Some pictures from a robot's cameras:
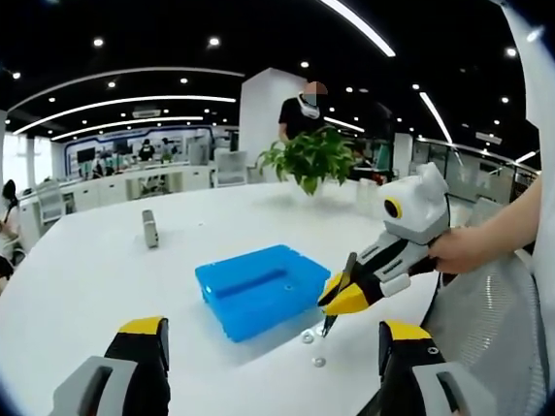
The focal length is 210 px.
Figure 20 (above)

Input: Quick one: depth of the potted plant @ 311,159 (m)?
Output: 0.71 m.
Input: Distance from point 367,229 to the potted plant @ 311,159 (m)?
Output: 0.31 m.
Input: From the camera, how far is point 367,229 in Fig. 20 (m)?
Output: 0.61 m.
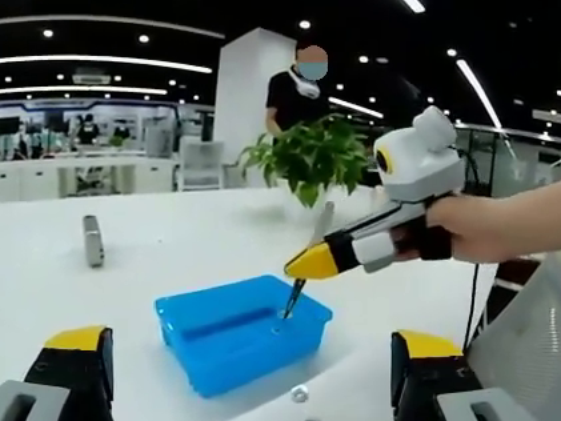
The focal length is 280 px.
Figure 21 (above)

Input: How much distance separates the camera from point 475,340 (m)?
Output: 0.30 m.
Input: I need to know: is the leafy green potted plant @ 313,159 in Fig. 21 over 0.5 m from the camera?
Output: Yes.
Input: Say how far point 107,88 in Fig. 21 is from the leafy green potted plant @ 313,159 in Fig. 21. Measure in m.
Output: 5.54 m.
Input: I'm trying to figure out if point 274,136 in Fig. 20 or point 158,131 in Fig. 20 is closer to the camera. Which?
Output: Point 274,136 in Fig. 20.
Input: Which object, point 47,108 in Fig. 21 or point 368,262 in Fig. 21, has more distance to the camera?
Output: Point 47,108 in Fig. 21.
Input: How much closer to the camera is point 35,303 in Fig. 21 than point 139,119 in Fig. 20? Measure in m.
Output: 3.97 m.
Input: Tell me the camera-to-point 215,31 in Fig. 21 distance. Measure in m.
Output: 3.32 m.
